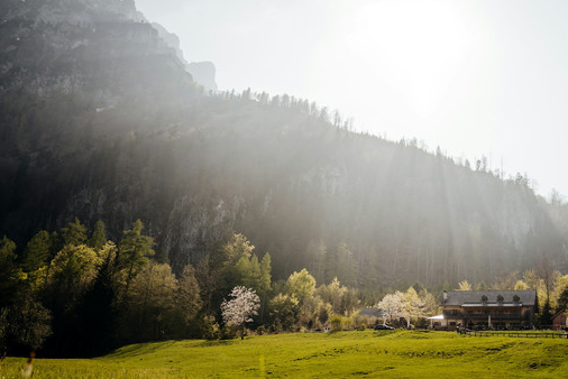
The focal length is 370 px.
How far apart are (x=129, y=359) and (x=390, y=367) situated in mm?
42384

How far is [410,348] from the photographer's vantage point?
163ft

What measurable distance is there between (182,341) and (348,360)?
4199 centimetres

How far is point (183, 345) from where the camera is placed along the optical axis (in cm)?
6876

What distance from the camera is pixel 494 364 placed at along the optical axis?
39555 mm

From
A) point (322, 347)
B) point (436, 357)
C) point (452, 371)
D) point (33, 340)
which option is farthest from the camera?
point (33, 340)

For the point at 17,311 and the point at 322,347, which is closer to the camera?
the point at 322,347

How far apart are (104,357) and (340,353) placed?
148 feet

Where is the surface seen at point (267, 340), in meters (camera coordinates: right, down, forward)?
(-3.07, 29.74, 71.68)

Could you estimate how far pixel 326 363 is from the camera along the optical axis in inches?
1706

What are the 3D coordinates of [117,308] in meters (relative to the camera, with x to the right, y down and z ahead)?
(-35.40, 25.73, 79.64)

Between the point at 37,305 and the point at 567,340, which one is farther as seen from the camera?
the point at 37,305

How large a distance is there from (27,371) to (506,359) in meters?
50.9

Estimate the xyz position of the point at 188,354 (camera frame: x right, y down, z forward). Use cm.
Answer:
(-1496, 2614, 5791)

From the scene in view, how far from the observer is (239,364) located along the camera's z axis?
4553 cm

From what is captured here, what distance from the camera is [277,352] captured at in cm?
5422

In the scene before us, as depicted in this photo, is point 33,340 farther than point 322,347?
Yes

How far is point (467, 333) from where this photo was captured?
236 ft

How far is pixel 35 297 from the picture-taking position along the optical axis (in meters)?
80.9

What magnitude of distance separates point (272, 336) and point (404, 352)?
36601mm

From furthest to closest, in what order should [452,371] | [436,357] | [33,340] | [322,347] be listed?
[33,340]
[322,347]
[436,357]
[452,371]

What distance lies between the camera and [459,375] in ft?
115

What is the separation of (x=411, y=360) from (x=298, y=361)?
13881 millimetres
